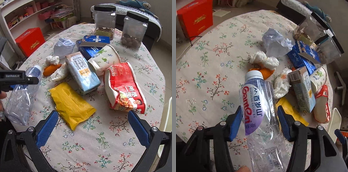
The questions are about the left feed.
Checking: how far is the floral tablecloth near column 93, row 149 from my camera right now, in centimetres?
Depth: 15.9 cm.
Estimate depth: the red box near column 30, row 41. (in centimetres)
Maybe 60.7 cm.
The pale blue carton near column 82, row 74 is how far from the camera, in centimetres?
21.2 cm or so.
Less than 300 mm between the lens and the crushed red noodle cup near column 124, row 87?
Yes
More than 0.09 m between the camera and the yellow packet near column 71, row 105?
Yes
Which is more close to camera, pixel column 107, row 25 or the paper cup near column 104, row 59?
The paper cup near column 104, row 59 is closer to the camera.
